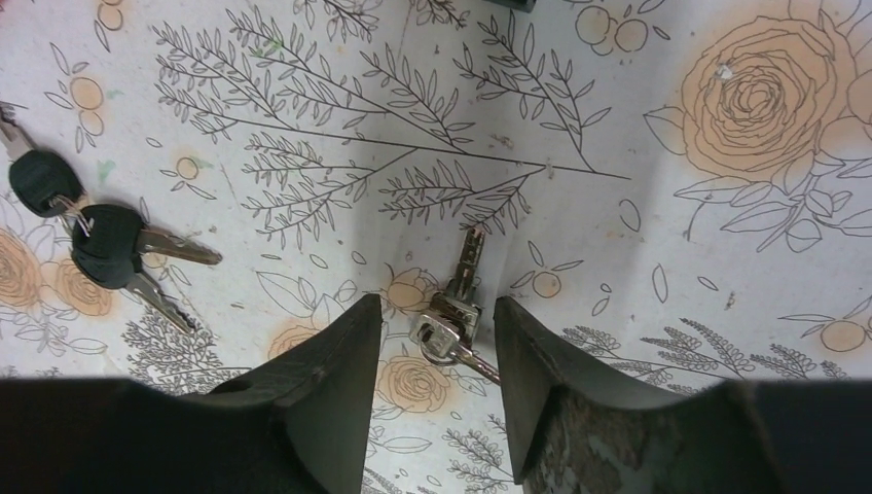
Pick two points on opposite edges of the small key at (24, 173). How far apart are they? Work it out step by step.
Physical size ≈ 2.0 cm
Endpoints: (11, 187), (47, 151)
Size in pixels = √((47 - 11)² + (187 - 151)²) = 51 px
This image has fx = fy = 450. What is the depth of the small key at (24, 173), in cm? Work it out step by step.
Depth = focal length · physical size / size in pixels = 450 · 2.0 / 51 = 17.6 cm
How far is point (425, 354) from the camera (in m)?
0.164
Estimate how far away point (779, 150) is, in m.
0.120
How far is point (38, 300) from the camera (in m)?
0.195
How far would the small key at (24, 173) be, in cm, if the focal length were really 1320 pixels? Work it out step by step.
Depth = focal length · physical size / size in pixels = 1320 · 2.0 / 51 = 51.8 cm
